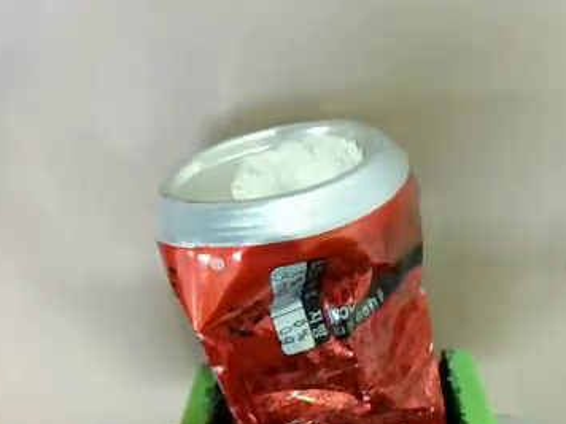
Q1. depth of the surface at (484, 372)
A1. 15.7 centimetres

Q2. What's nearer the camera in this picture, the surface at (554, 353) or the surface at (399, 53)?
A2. the surface at (399, 53)

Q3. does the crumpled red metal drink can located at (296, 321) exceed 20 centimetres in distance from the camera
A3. nope

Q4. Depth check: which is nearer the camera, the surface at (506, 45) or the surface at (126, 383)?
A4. the surface at (506, 45)

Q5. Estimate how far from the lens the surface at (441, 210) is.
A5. 13.9 centimetres

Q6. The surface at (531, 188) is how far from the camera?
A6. 13.5 centimetres

